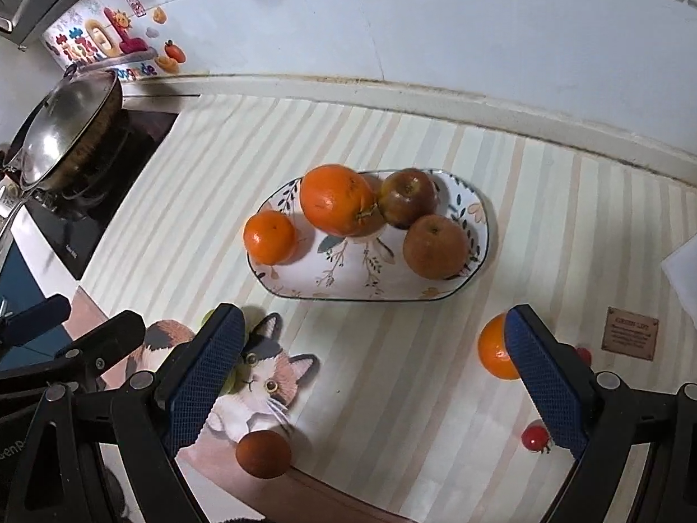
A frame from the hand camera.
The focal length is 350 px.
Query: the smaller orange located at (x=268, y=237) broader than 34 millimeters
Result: yes
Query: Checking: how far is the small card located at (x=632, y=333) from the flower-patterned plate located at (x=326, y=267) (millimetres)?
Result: approximately 358 millimeters
